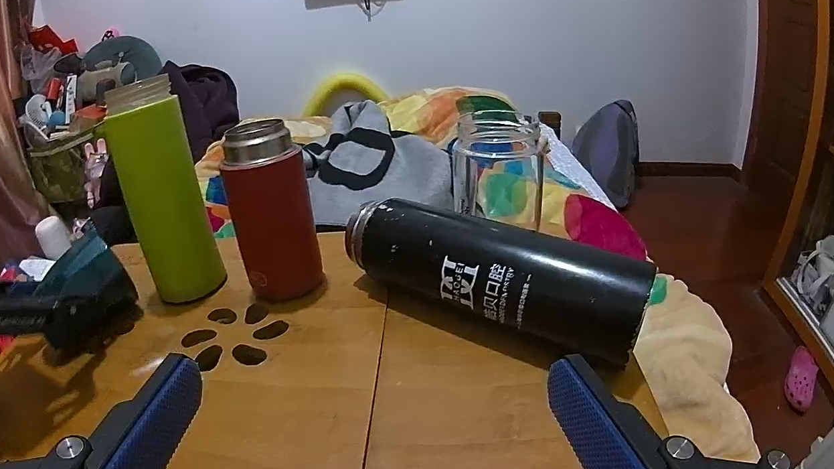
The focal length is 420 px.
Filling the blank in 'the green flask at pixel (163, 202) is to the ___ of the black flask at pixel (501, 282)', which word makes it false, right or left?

Right

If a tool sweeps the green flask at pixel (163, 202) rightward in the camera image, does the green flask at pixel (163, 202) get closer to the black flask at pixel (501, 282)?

Yes

